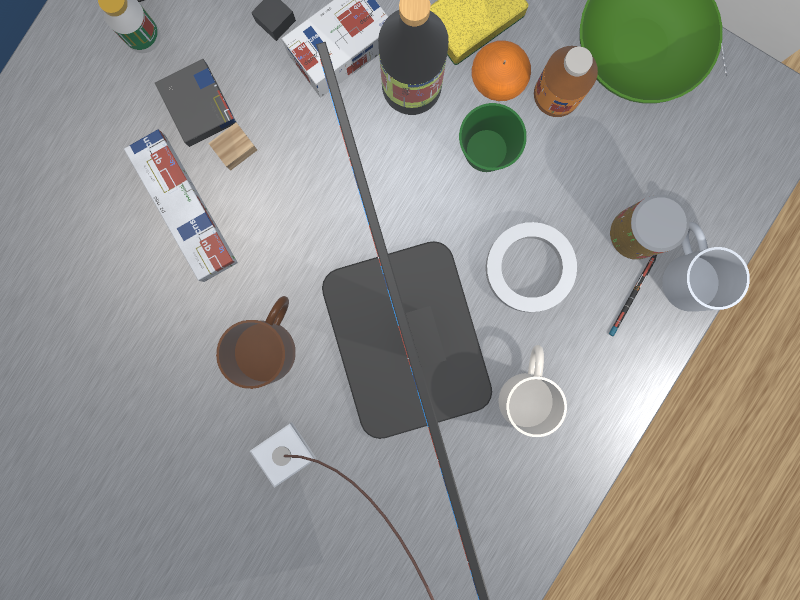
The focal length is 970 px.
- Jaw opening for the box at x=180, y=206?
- 5.1 cm.
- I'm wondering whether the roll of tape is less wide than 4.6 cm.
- Nope.
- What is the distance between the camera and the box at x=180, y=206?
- 118.7 cm.
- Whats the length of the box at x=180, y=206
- 19.2 cm.
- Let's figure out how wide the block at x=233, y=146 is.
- 4.3 cm.
